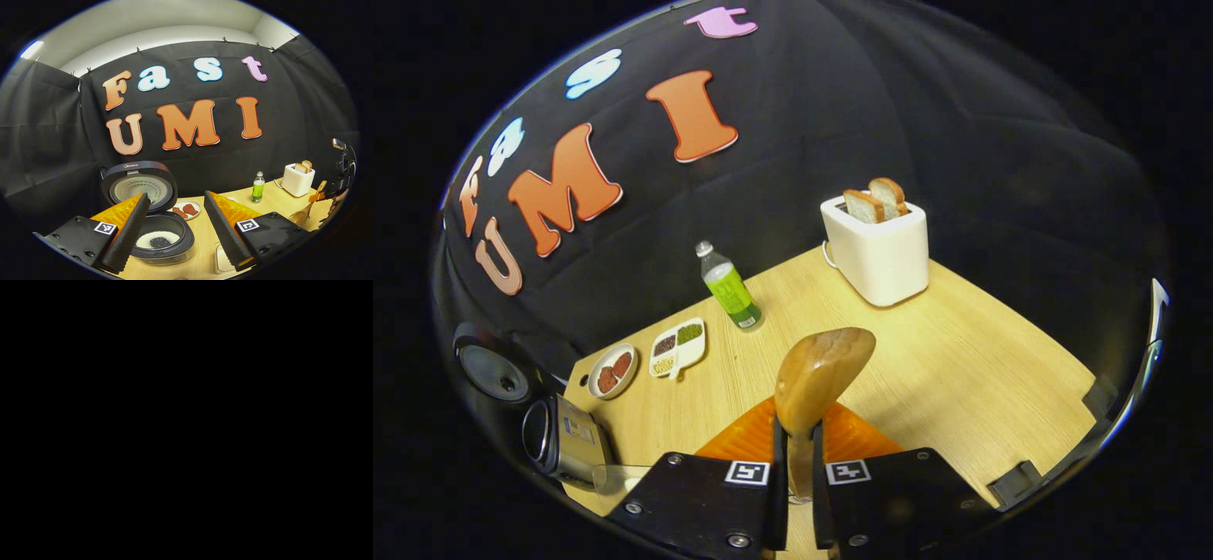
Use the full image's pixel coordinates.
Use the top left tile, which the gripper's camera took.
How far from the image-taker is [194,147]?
0.734 meters

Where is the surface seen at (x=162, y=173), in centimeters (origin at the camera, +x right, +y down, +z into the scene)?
(-6.0, 9.8, 30.3)

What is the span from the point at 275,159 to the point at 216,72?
29.12 inches

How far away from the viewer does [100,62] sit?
31.45 inches

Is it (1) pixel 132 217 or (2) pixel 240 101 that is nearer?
(1) pixel 132 217

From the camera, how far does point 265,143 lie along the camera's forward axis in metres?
0.670

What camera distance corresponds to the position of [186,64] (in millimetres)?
713

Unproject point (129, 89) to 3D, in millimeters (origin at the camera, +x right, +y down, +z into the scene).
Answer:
(-406, -424, 774)

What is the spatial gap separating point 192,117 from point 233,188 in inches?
22.84

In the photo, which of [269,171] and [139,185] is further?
[269,171]

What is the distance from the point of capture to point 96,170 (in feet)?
2.683

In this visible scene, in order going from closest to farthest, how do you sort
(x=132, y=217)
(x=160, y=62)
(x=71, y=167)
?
(x=132, y=217) < (x=71, y=167) < (x=160, y=62)

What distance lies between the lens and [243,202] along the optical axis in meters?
0.526

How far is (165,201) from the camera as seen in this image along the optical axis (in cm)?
36.3

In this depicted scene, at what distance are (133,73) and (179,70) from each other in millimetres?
359

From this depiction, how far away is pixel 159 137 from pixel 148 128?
99mm

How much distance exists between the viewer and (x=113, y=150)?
89.2cm
